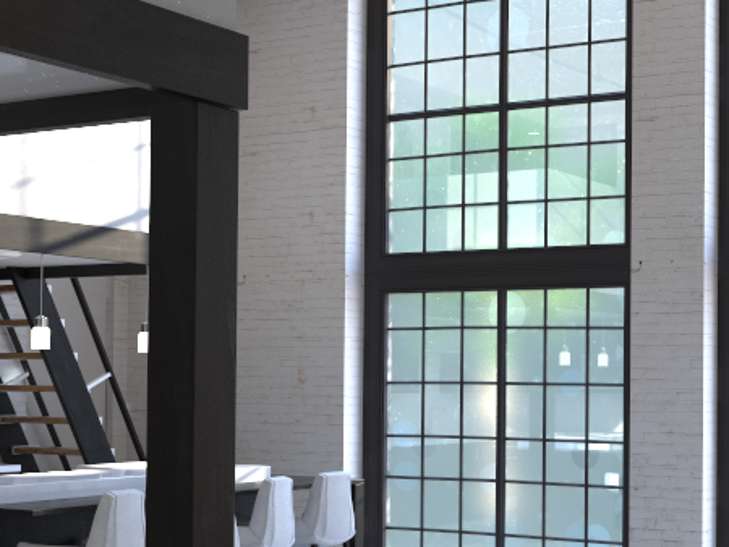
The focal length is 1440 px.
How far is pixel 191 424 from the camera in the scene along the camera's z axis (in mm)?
3638

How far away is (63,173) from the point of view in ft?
28.0

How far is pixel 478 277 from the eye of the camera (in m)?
11.0

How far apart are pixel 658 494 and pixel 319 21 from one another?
15.4 ft

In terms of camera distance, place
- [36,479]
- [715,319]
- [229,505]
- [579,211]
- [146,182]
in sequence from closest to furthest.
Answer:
[229,505] → [36,479] → [146,182] → [715,319] → [579,211]

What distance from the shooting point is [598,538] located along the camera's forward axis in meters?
10.3

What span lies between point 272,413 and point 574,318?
8.84ft

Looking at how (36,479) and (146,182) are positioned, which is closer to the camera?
(36,479)

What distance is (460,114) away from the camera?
1128 centimetres

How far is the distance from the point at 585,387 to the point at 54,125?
691 cm

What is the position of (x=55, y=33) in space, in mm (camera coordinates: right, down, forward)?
(-672, -526, 3304)

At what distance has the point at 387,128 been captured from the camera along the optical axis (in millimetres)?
11644

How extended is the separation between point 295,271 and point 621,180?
9.24 ft

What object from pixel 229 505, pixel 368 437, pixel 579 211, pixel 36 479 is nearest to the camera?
pixel 229 505

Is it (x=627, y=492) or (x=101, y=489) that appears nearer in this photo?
(x=101, y=489)

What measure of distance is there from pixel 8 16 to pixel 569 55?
798 centimetres

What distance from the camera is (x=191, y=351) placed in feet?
12.0

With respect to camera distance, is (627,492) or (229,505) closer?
(229,505)

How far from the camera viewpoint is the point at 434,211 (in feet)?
37.3

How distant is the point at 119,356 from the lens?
497 inches

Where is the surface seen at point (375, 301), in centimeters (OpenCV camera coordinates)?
(9, 23, 1157)

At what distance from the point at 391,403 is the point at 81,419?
2.36 m

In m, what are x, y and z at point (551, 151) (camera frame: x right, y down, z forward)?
(1.41, -0.92, 10.80)
